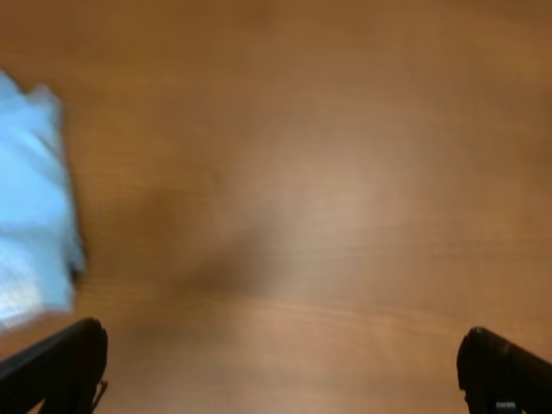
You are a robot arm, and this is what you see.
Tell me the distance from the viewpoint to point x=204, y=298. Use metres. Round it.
0.39 m
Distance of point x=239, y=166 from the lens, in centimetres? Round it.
40 cm
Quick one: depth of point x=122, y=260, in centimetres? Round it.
38 cm
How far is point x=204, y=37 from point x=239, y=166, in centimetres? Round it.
15 cm
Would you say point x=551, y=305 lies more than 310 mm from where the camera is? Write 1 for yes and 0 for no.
1
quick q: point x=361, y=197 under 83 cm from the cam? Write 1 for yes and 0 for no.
1
